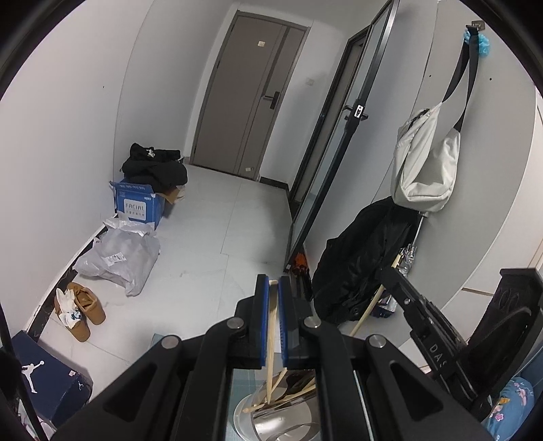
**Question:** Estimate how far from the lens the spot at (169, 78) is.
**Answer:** Around 1077 mm.

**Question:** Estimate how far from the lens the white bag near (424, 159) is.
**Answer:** Around 382 mm.

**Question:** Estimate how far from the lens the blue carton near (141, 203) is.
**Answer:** Around 1015 mm.

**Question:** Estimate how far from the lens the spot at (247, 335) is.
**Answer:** Around 73 mm.

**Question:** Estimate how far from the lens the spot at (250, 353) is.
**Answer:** Around 65 mm.

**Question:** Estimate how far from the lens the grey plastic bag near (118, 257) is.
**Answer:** Around 727 mm.

